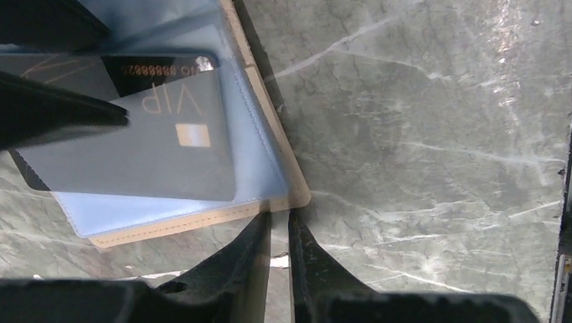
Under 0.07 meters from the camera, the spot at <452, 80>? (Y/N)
N

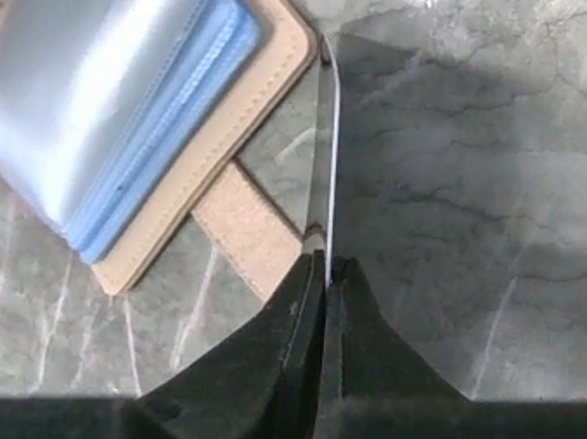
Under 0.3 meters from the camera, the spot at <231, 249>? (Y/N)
Y

